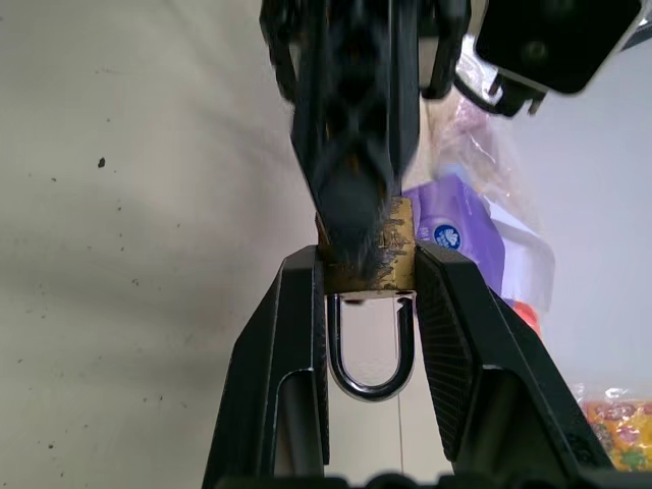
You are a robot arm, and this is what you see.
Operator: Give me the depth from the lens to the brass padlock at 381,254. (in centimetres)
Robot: 9.0 cm
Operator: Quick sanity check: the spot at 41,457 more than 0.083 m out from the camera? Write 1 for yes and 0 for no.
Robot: 1
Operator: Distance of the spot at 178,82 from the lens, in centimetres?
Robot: 21.4 cm
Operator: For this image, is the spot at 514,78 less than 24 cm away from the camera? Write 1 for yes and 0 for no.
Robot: 1
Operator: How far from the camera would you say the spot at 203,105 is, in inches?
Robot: 8.8 in
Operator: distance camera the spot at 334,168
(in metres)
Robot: 0.085 m
